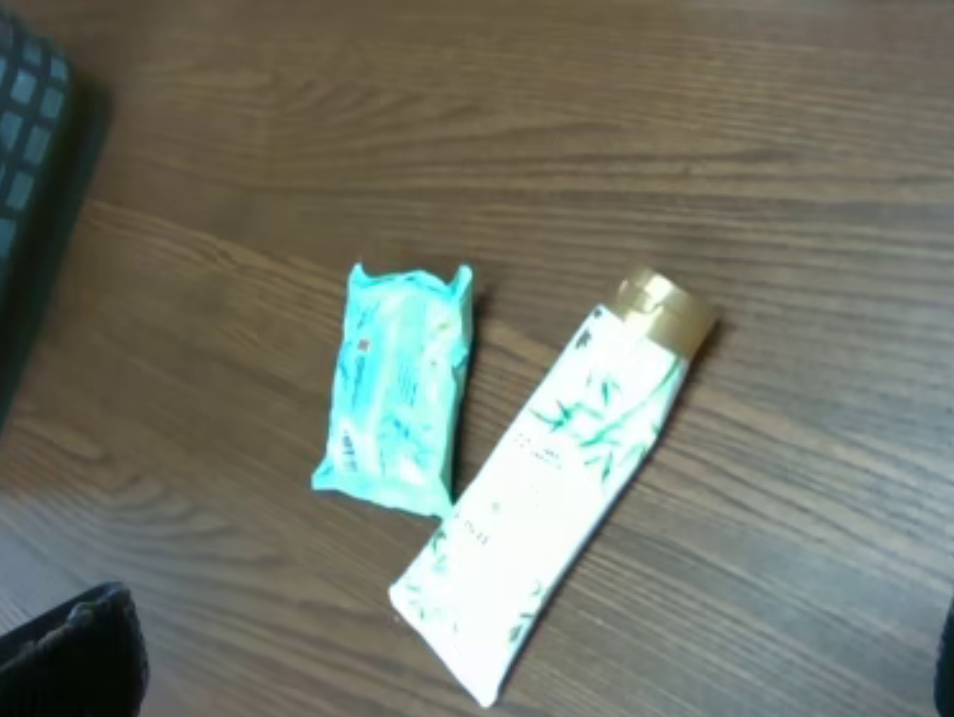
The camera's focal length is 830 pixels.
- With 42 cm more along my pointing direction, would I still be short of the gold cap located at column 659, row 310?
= nope
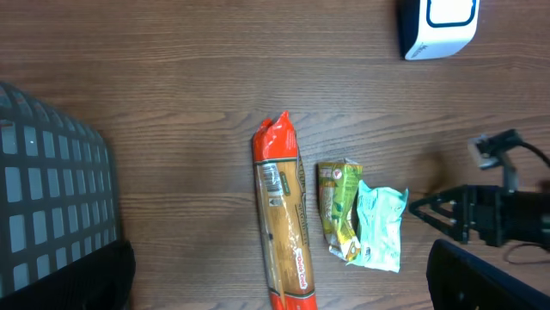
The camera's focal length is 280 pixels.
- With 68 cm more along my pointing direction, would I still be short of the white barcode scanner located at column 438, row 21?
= nope
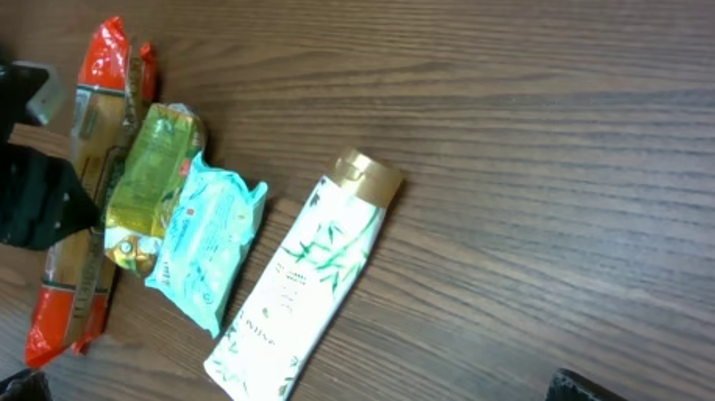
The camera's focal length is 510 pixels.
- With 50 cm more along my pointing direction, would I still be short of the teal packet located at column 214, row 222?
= nope
